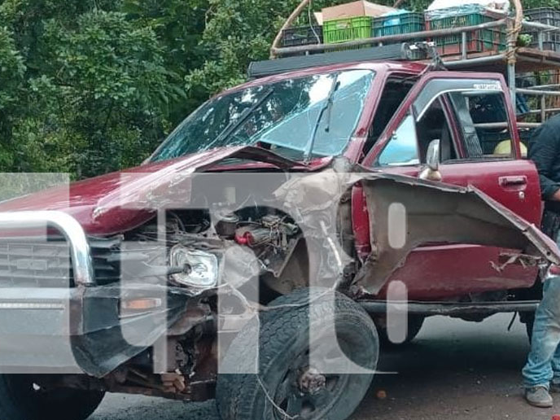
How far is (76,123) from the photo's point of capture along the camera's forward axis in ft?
46.1

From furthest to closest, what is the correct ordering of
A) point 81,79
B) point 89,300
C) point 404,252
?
point 81,79 > point 404,252 > point 89,300

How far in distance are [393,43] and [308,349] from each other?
8.48 feet

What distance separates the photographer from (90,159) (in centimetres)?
1444

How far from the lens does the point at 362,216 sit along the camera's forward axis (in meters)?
5.49

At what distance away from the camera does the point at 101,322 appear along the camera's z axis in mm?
4800

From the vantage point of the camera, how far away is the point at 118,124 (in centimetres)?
1417

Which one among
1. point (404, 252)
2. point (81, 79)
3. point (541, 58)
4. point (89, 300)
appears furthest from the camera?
point (81, 79)

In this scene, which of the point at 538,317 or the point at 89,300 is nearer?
the point at 89,300

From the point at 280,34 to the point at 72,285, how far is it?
3822mm

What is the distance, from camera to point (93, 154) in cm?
1438

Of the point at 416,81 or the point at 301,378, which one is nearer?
the point at 301,378

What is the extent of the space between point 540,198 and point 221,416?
2.51m

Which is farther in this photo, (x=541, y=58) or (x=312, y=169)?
(x=541, y=58)

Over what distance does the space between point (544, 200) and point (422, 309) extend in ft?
3.30

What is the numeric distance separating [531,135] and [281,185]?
8.65 ft

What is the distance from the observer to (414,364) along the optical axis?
290 inches

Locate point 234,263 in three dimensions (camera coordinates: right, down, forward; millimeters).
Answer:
(-216, 258, 5136)

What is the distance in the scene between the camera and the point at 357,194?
5.47 meters

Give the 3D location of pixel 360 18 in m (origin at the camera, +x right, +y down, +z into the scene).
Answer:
(0.60, -1.43, 7.61)

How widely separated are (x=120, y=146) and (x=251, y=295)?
928 cm

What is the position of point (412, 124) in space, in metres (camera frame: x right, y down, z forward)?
(0.79, -0.51, 6.14)

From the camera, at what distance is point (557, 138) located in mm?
6044
